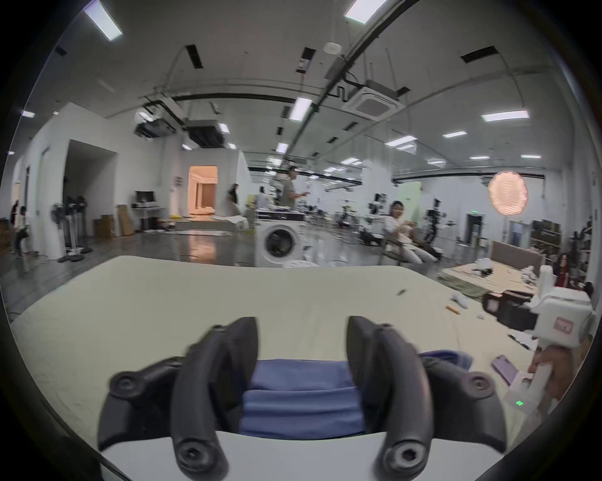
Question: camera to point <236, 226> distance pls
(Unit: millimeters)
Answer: 1887 mm

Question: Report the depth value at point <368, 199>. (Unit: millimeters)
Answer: 6983 mm

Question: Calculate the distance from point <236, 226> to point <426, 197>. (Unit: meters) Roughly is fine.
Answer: 5.39 m

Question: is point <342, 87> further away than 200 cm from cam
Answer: yep

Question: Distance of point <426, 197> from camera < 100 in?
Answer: nope

